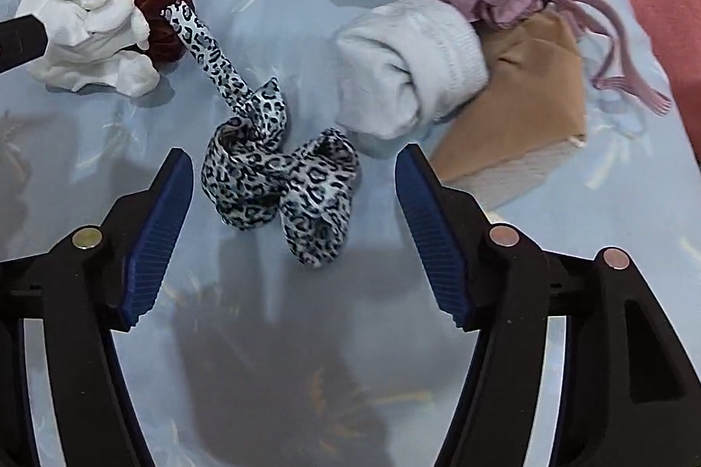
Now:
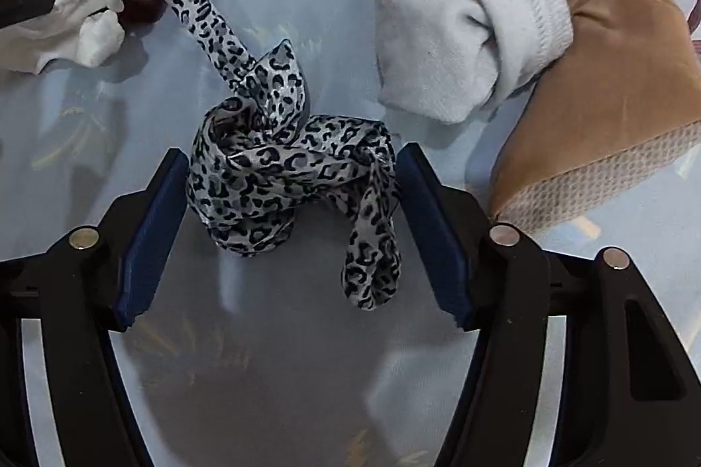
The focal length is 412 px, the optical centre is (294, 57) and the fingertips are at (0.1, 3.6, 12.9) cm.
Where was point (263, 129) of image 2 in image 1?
[256, 140]
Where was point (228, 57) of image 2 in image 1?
[232, 89]
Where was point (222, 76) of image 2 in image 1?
[227, 103]
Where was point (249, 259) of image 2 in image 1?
[245, 231]
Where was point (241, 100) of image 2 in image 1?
[241, 119]
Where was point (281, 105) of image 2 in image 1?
[269, 124]
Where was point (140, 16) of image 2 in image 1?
[165, 56]
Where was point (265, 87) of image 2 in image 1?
[258, 111]
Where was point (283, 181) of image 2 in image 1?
[264, 174]
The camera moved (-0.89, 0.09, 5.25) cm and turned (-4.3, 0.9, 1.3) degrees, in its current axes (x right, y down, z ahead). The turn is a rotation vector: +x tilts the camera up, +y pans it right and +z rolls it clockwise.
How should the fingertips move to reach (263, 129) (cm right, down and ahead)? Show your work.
In image 1: (256, 140)
Lens distortion: small
Without the rotation = (256, 140) rotated by (4.3, -0.9, -1.3) degrees = (251, 109)
Shift in y = 109 - 129 = -20 px
Pixels from centre = 109 - 57 = 52 px
Depth = (focal length × move down - pixels from centre × move ahead) / shift = (412 × 0.09 - 52 × 5.25) / (-20) = (37.08 - 273) / (-20) = -235.92 / (-20) = 11.8 cm
Right of the camera = (x - centre x) × depth / focal length = (263 - 294) × 11.8 / 412 = -0.9 cm
Down from the camera = (y - centre y) × depth / focal length = (129 - 57) × 11.8 / 412 = 2.1 cm
Offset = (right, down, depth) - fingertips = (-0.9, 2.1, 11.8) - (0.1, 3.6, 12.9) = (-1.0, -1.5, -1.1) cm
Between the fingers? maybe
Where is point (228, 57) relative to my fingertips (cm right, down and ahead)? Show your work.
In image 1: (232, 89)
Lens distortion: small
Without the rotation = (232, 89) rotated by (4.3, -0.9, -1.3) degrees = (226, 60)
Shift in y = 60 - 57 = 3 px, too small to triangulate
Depth ≈ 13.6 cm
Right of the camera = (x - centre x) × depth / focal length = (228 - 294) × 13.6 / 412 = -2.2 cm
Down from the camera = (y - centre y) × depth / focal length = (57 - 57) × 13.6 / 412 = 0.0 cm
Offset = (right, down, depth) - fingertips = (-2.2, 0.0, 13.6) - (0.1, 3.6, 12.9) = (-2.3, -3.6, 0.7) cm
Between the fingers? no
